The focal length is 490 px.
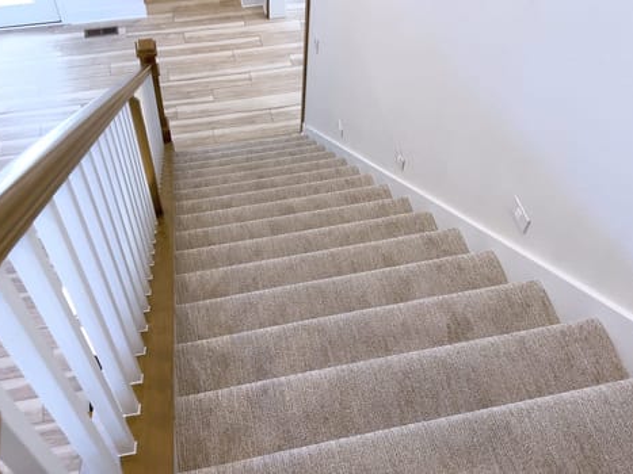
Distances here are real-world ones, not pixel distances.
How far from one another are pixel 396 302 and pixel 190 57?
198 inches

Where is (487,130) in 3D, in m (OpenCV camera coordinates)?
(0.63, -0.39, 1.84)

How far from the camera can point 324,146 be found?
439 cm

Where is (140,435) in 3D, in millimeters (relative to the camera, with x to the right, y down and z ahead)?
(-380, 427, 1032)

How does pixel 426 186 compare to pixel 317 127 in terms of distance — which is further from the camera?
pixel 317 127

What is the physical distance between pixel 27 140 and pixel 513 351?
4.50 metres

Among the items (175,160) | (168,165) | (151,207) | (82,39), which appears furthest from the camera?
(82,39)

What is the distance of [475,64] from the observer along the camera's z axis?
1842 mm

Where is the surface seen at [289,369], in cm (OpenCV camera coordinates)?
(-7, 36, 133)

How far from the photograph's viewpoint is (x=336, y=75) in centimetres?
377

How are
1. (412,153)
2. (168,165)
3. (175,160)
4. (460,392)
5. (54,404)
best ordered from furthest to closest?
(175,160) > (168,165) > (412,153) > (460,392) > (54,404)

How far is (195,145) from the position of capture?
475 centimetres

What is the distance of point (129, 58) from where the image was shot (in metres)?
5.52

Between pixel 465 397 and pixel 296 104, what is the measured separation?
450 cm

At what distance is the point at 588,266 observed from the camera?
1.44 m

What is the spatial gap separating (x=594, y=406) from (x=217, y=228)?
1.78 m

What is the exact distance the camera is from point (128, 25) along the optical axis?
6124 millimetres

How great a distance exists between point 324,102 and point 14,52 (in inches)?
156

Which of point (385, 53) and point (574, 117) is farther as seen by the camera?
point (385, 53)

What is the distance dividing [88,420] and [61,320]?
0.17m

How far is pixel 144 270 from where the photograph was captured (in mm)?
1603

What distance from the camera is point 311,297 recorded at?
64.2 inches
